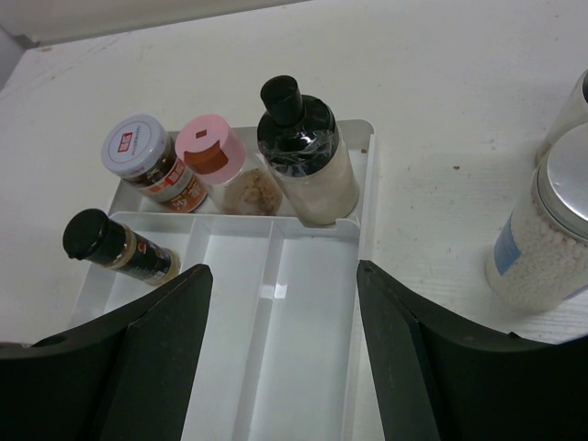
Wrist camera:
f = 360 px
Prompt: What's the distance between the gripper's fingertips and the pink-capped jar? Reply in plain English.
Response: 17.3 cm.

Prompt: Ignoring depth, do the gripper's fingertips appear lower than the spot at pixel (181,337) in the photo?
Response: No.

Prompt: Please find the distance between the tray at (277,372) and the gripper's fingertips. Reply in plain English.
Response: It's 17.9 cm.

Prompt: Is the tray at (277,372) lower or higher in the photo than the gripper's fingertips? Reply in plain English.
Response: The tray at (277,372) is lower in the photo.

